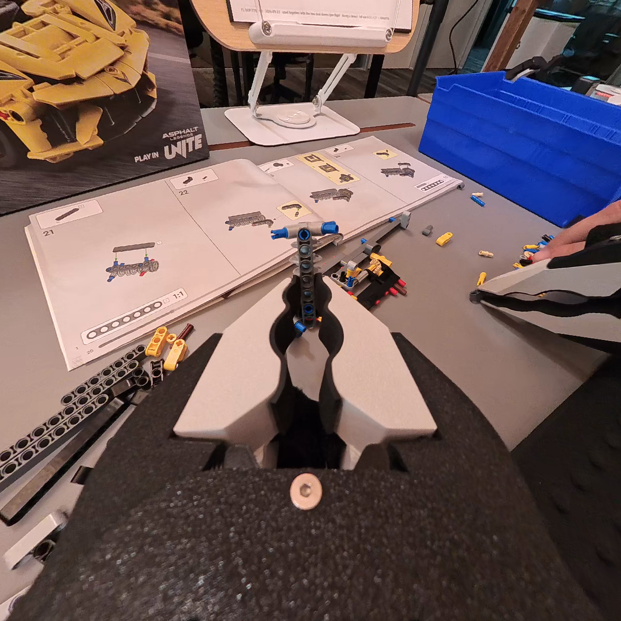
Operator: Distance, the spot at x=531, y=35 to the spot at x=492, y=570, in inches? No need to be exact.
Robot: 225 inches
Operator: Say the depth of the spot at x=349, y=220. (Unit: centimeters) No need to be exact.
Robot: 32 centimeters
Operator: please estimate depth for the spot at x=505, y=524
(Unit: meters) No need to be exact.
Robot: 0.05 meters
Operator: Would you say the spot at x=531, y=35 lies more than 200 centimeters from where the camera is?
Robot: yes
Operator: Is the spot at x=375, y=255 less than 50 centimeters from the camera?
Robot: yes
